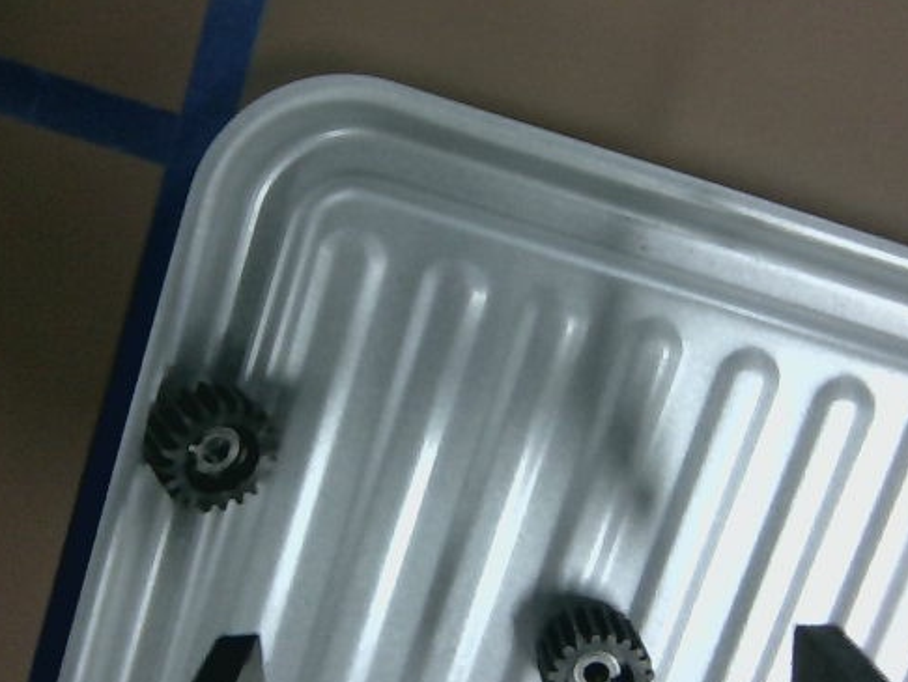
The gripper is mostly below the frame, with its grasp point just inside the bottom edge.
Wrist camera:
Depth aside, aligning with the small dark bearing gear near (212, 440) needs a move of 5.6 centimeters to the left and 3.9 centimeters up.
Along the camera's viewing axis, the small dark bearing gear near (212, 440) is 15.7 centimeters out.
